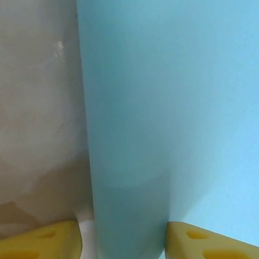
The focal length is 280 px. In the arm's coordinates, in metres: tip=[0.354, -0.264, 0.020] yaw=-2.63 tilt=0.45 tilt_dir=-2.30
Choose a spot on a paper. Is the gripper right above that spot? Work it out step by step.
Paper: pixel (193, 89)
Spot straight below the gripper: (119, 232)
Error right in the image ≈ 0.025 m
Error up in the image ≈ 0.048 m
Image right, in the arm's axes = (cos(yaw), sin(yaw)) = (cos(-2.63), sin(-2.63)) = (-0.872, -0.490)
Image up, in the arm's axes = (-sin(yaw), cos(yaw)) = (0.490, -0.872)
Move = error right × image right + error up × image up = 0.025 × (-0.872, -0.490) + 0.048 × (0.490, -0.872) = (0.002, -0.054) m
Target = tip + move = (0.354, -0.264) + (0.002, -0.054) = (0.356, -0.318) m
Distance to move = √(0.002² + (-0.054)²) = 0.054 m
Lined up (within 0.02 m)? 0.054 ≥ 0.02, so no
